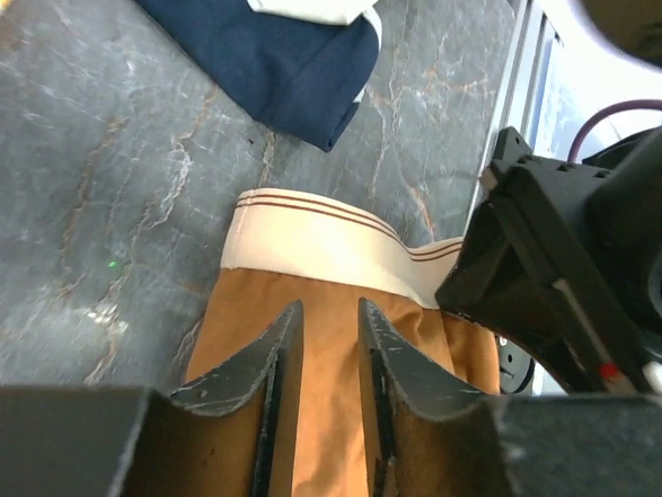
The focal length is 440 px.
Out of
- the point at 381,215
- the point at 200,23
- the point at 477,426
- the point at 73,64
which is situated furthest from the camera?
the point at 381,215

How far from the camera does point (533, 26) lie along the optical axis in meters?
0.467

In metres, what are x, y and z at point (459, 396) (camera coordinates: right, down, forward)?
(0.021, 0.024, 0.072)

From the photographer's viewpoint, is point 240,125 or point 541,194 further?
point 240,125

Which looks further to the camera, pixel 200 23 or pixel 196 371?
pixel 200 23

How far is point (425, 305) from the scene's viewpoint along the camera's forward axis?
222 millimetres

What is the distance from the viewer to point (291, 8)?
219 millimetres

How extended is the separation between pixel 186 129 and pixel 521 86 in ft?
1.152

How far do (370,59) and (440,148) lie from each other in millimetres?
112

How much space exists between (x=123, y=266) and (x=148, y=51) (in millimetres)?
94

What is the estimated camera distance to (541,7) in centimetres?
48.9

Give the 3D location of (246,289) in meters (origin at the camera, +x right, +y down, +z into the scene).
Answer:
(-0.035, 0.017, 0.183)

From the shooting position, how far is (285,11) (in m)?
0.219

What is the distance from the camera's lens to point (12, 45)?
0.158m

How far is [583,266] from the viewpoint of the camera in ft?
0.418

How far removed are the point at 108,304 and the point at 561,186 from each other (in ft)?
0.540

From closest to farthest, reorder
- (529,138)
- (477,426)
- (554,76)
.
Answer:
(477,426)
(529,138)
(554,76)

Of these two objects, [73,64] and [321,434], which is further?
[321,434]

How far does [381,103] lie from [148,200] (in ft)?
0.545

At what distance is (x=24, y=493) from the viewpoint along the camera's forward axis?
30mm

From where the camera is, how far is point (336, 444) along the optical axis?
0.200 meters

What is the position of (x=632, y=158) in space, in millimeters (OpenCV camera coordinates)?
(90, -27, 130)

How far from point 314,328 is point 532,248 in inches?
3.80
